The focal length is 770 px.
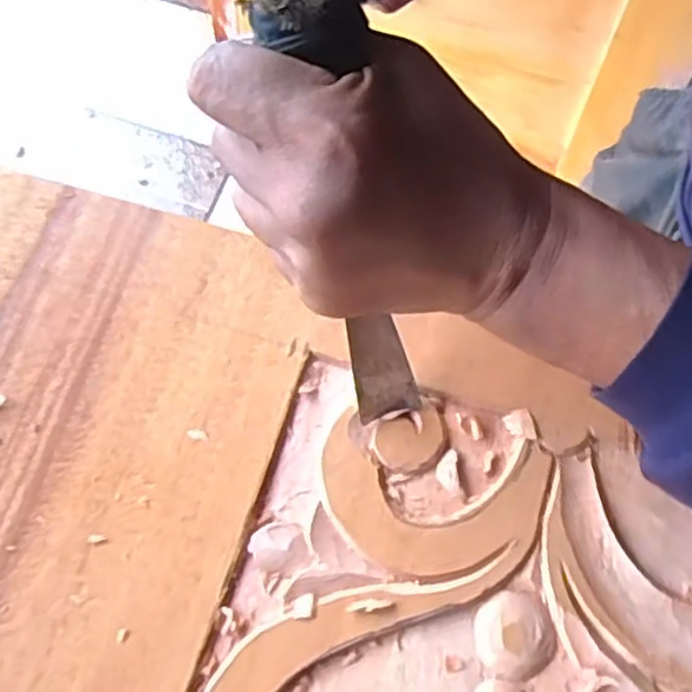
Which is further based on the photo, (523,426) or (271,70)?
(523,426)

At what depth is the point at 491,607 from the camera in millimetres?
319

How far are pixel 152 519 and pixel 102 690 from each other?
60mm

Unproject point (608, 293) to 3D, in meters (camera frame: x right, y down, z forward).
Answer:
(0.090, -0.019, 0.261)

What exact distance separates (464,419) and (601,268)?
107mm

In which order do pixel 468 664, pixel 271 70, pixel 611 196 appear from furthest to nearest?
pixel 611 196, pixel 468 664, pixel 271 70

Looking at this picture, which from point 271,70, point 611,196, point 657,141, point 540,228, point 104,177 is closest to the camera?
point 271,70

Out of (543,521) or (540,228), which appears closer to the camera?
(540,228)

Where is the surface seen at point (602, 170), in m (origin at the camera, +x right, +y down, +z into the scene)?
(0.212, -0.145, 0.612)

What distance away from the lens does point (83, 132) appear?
1399mm

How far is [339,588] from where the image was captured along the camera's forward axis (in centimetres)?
32.2

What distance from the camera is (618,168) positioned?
0.594 metres

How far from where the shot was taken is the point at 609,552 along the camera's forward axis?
0.325 metres

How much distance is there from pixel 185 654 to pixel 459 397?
0.483 ft

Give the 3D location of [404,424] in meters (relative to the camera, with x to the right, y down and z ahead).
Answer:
(0.025, 0.032, 0.339)

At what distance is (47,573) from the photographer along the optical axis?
0.321m

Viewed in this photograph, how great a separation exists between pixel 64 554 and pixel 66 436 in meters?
0.046

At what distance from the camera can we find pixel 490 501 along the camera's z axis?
1.083 feet

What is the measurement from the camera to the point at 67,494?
1.086ft

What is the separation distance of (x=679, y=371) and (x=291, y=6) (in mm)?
176

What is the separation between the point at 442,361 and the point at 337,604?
0.107 meters

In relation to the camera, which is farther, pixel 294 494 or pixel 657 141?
pixel 657 141

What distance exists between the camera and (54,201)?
1.220 ft
